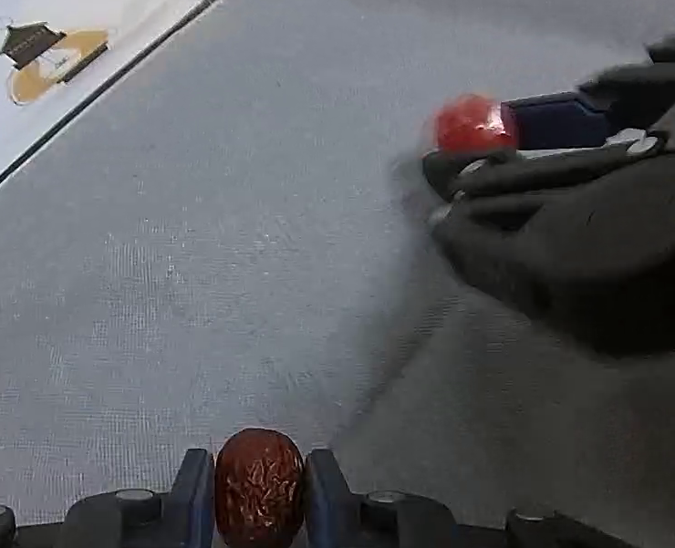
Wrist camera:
which one closer to camera, pixel (x=628, y=322) or pixel (x=229, y=280)?
pixel (x=628, y=322)
depth from camera for pixel (x=337, y=208)
I need it in millimetres. Leave out the unit.
238
How far into the scene is pixel (x=399, y=72), counting from the camera? I need it in millimetres. Leave out the unit.
280
Pixel (x=129, y=434) is how far from the camera? I need it in millimetres. Leave out the unit.
192
Report the depth difference of pixel (x=78, y=395) with respect to pixel (x=364, y=541). I need it in millimetres. Leave out the unit.
103
what's the real distance pixel (x=628, y=322) to pixel (x=399, y=72)
I need it in millimetres. Leave out the unit.
196
